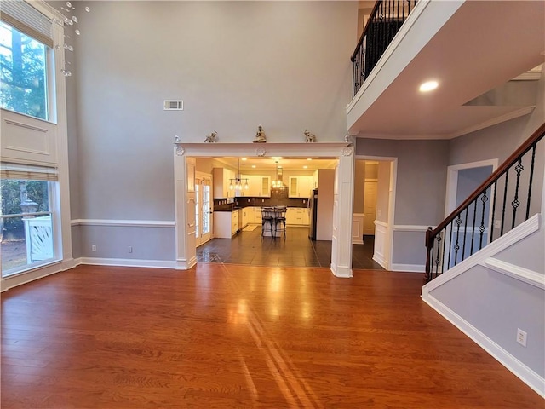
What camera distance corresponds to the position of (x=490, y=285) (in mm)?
2254

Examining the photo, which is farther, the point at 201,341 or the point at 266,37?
the point at 266,37

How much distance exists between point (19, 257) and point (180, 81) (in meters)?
4.08

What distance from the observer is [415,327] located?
2605 mm

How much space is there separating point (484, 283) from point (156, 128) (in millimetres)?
5410

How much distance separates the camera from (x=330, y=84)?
13.5ft

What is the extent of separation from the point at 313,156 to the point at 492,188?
9.11 ft

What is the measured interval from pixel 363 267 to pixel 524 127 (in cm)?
325

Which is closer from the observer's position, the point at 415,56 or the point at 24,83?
the point at 415,56

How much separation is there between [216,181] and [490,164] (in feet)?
21.7

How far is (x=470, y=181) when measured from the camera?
4.18 metres

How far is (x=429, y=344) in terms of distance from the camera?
2311 mm

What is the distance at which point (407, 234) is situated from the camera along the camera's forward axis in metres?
4.42

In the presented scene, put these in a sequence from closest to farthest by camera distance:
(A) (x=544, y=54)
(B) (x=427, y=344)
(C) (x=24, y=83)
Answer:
(A) (x=544, y=54) < (B) (x=427, y=344) < (C) (x=24, y=83)

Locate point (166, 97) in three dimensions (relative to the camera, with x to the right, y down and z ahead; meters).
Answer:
(-2.04, -2.05, 4.32)

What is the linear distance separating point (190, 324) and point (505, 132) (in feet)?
16.1

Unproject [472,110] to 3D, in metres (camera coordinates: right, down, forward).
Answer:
(2.67, -1.26, 3.01)

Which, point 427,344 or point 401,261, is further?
point 401,261

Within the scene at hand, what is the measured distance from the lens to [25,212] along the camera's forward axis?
12.3 ft

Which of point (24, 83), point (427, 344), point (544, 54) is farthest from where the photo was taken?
point (24, 83)

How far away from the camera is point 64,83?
4203 mm

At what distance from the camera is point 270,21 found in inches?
162

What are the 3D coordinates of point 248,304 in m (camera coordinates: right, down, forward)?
(-0.33, 1.37, 3.07)
